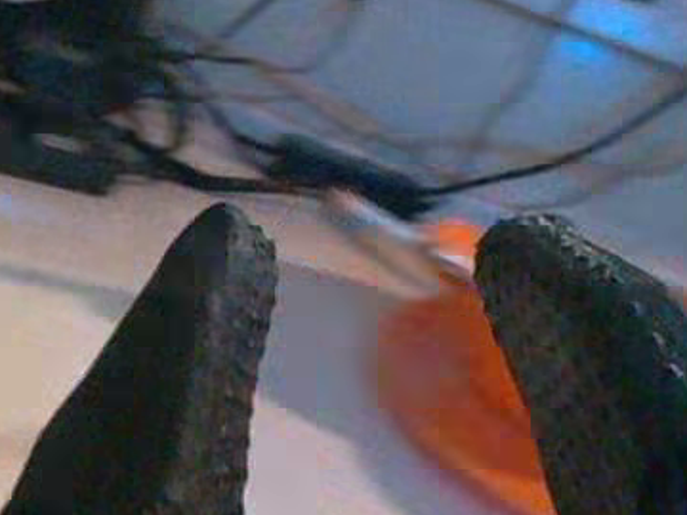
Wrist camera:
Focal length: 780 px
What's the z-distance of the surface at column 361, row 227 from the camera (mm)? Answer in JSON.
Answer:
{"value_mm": 571}
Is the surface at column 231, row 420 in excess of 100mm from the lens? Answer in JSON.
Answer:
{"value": false}
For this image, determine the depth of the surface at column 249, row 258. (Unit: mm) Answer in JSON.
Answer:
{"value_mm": 93}
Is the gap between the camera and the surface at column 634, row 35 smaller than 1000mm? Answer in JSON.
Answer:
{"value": true}
